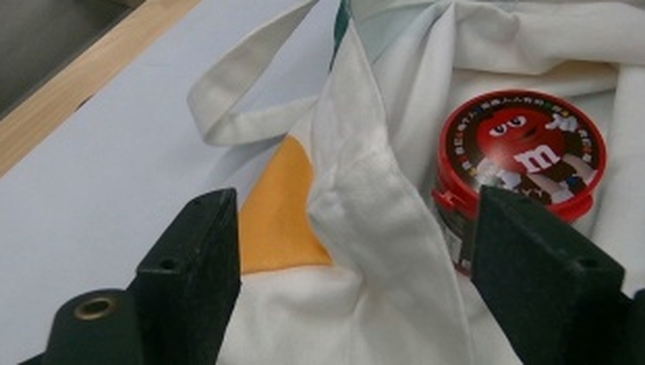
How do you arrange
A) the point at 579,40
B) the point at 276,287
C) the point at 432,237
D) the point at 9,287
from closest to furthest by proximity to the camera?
the point at 432,237 → the point at 276,287 → the point at 579,40 → the point at 9,287

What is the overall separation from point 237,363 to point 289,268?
4.0cm

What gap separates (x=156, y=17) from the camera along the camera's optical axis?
45.6 cm

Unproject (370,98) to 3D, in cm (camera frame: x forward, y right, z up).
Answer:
(15.0, 1.6, 2.8)

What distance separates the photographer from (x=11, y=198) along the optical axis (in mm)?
318

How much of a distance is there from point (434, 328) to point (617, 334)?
7.9 centimetres

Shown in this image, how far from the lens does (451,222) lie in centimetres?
20.3

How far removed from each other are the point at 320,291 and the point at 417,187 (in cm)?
9.6

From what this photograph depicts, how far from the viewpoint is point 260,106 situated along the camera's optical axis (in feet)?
1.07

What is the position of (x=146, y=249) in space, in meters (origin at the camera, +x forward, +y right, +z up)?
(0.273, -0.109, -0.042)

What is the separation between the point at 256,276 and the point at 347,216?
0.06m

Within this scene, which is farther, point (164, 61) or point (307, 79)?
point (164, 61)

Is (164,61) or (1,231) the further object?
(164,61)

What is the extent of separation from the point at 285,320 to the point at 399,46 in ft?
0.55

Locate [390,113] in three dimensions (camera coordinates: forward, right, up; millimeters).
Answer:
(237, 36, 36)

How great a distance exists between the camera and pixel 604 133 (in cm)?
26.5

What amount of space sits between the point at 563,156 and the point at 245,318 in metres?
0.14

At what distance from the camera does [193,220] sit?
0.09 metres

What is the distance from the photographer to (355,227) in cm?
14.2

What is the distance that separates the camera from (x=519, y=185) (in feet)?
0.57

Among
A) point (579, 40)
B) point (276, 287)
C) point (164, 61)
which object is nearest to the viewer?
point (276, 287)

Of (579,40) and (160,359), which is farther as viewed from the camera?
(579,40)

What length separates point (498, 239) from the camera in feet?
0.30
